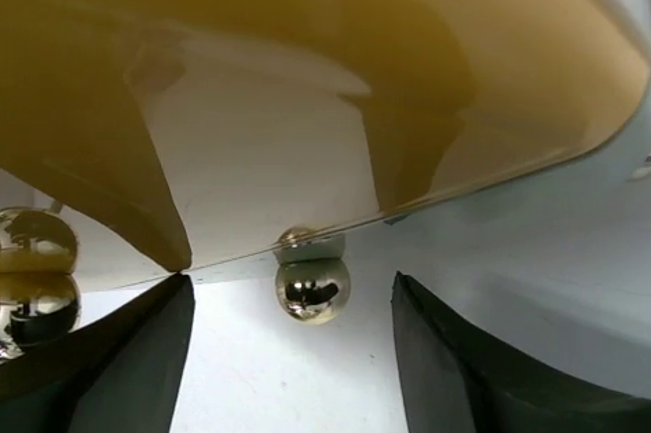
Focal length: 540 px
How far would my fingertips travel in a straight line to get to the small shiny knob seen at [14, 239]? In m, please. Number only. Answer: 0.070
